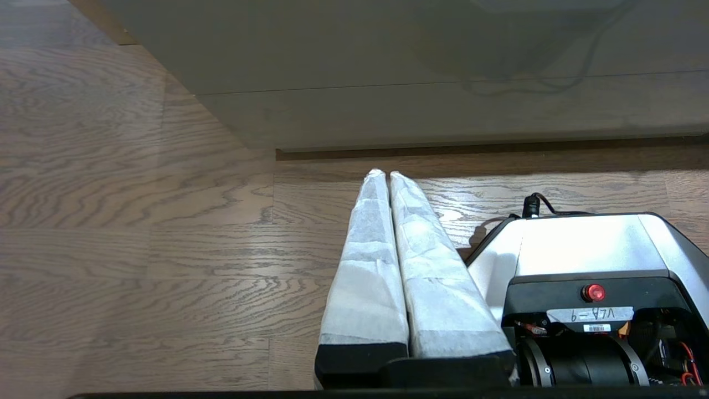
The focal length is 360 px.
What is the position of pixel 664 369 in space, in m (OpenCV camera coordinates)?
(0.473, 0.254, 0.556)

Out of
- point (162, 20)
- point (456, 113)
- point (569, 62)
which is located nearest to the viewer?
point (162, 20)

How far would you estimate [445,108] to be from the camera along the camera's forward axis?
663mm

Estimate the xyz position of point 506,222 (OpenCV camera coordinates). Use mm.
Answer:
(249, 30, 602)

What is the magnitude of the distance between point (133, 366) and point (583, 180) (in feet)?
3.70

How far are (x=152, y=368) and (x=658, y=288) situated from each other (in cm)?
99.3

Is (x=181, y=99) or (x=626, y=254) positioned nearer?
(x=626, y=254)

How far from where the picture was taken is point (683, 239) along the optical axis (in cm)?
57.6

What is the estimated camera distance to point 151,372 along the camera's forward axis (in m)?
0.81

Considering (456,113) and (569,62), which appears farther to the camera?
(456,113)

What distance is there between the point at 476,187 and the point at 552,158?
197 mm

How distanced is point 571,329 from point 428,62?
46.5 cm

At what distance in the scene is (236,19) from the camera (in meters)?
0.42

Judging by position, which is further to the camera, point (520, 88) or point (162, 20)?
point (520, 88)

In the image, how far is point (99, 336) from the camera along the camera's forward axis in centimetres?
83.0

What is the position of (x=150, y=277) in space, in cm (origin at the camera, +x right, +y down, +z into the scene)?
(-48.8, 17.2, 84.8)

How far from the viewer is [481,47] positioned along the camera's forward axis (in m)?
0.49

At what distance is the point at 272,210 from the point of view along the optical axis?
0.87 meters

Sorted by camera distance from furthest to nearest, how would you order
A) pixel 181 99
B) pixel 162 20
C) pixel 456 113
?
pixel 181 99 > pixel 456 113 > pixel 162 20

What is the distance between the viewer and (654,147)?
0.86m

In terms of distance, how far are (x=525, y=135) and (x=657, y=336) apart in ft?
1.41

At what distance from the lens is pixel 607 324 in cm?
56.2

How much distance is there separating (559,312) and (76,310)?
3.362 ft
